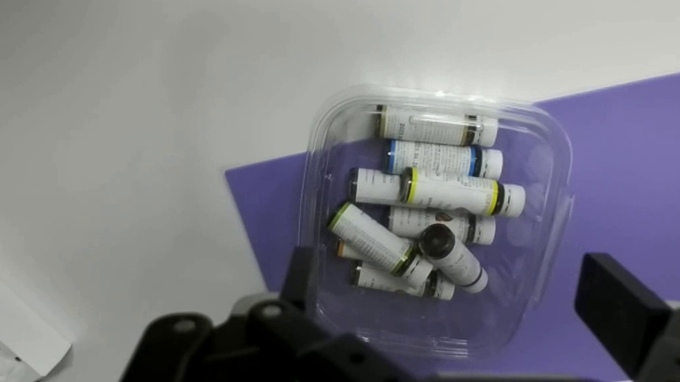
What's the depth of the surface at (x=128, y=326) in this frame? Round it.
The surface at (x=128, y=326) is at a depth of 17 inches.

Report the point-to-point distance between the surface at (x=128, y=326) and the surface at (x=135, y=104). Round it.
The distance separating the surface at (x=128, y=326) and the surface at (x=135, y=104) is roughly 8 inches.

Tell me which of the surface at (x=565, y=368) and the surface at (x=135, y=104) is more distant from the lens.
Between the surface at (x=135, y=104) and the surface at (x=565, y=368), the one that lies farther from the camera is the surface at (x=565, y=368).

